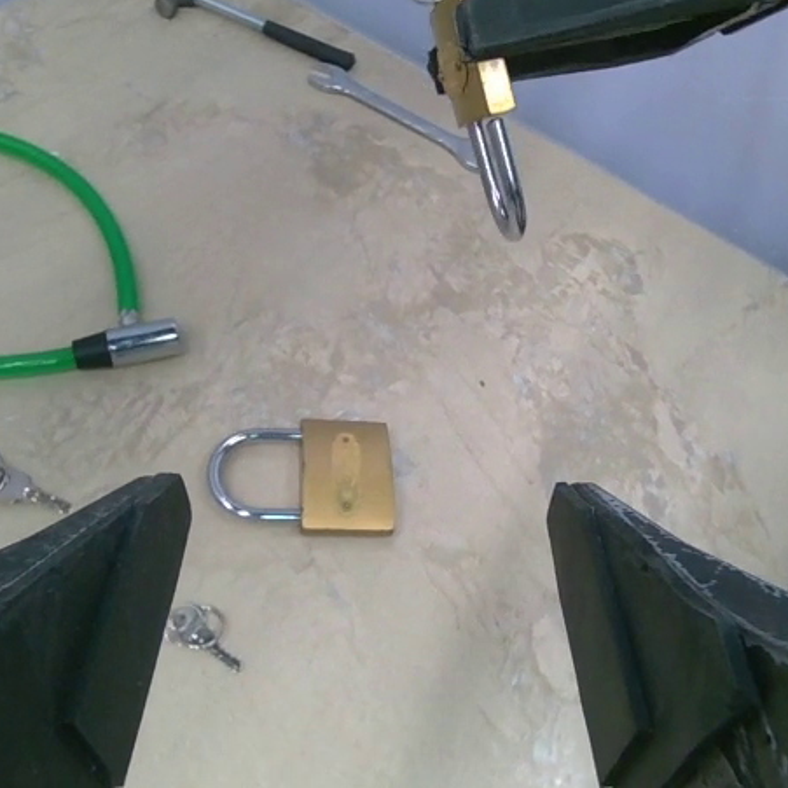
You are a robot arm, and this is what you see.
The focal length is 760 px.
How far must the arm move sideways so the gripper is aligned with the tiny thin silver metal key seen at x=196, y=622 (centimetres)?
left: 9.5 cm
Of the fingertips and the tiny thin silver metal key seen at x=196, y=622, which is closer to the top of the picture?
the fingertips
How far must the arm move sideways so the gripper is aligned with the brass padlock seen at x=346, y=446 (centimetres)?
left: 2.5 cm
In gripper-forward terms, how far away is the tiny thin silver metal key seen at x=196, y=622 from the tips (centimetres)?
about 7.4 cm
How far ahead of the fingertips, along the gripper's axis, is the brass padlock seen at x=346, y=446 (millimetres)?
about 172 mm
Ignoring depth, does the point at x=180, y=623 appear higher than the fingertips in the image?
no
